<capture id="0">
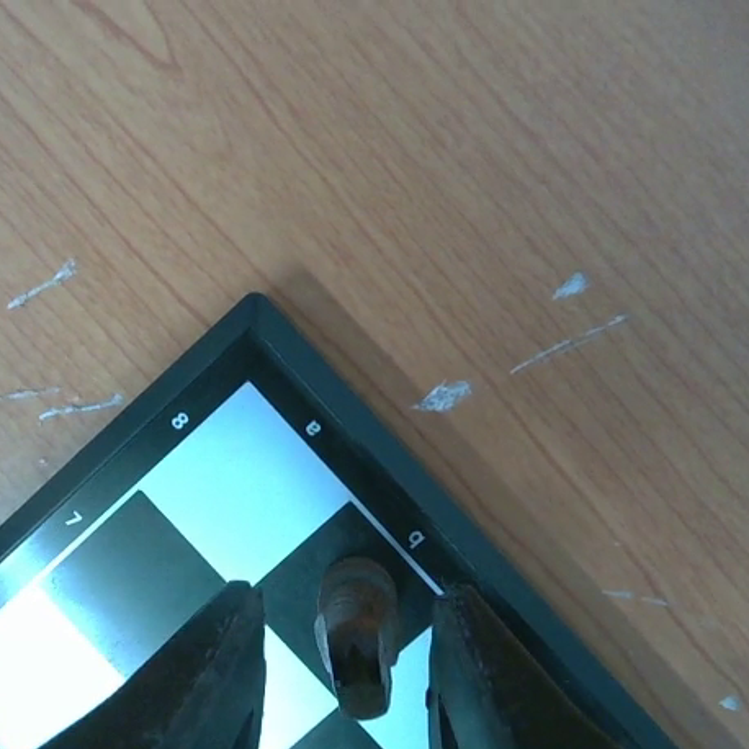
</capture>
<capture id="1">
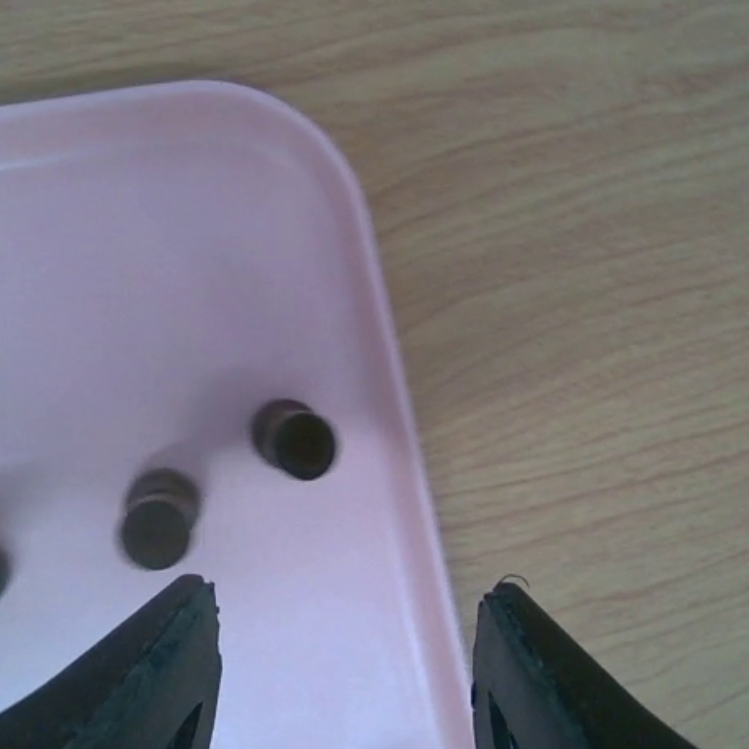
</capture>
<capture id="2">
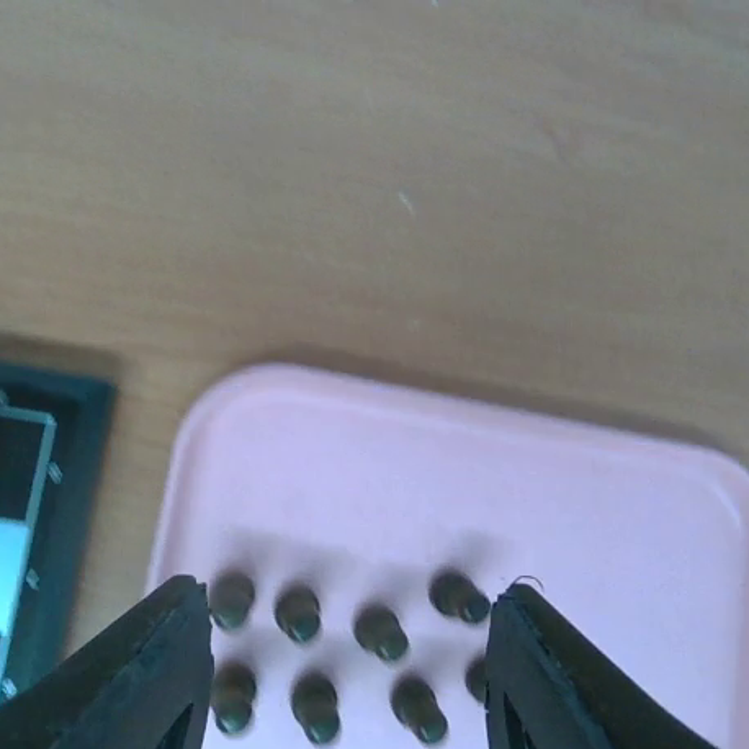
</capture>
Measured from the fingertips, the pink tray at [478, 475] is 5.6 in away.
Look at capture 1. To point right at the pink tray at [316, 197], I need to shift 0.4 in to the left and 1.9 in up.
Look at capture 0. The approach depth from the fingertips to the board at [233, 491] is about 1.6 in.
